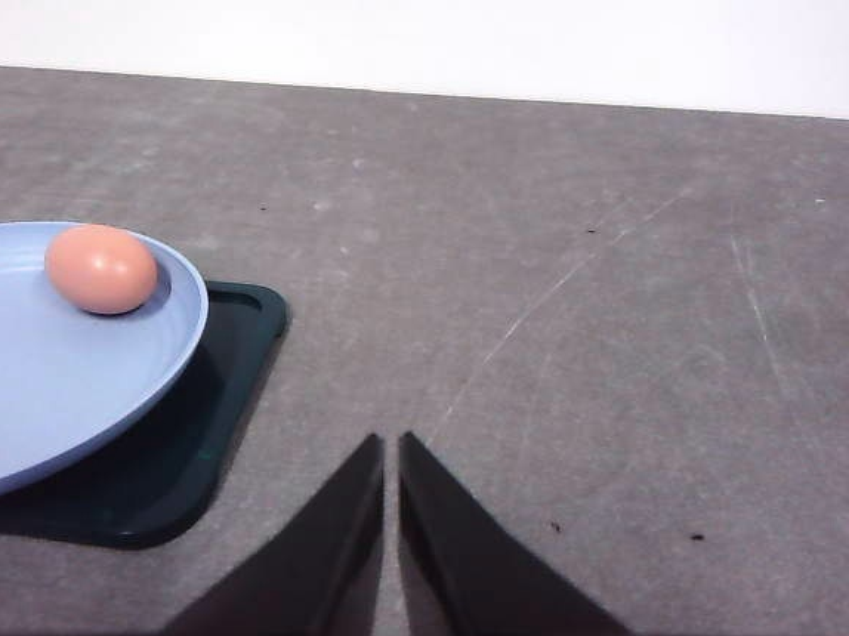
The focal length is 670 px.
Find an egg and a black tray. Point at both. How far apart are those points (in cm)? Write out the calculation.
Egg: pixel (98, 265), depth ≈ 31.8 cm
Black tray: pixel (141, 490), depth ≈ 25.6 cm
Gap across the image ≈ 9.8 cm
Depth gap = 31.8 - 25.6 = 6.2 cm
Straight-line distance = √(gap across the image² + depth gap²) = √(9.8² + 6.2²) = 11.6 cm
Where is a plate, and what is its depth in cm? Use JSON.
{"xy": [22, 382], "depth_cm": 29.9}
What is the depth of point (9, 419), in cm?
28.1
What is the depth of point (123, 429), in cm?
25.5
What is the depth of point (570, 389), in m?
0.32
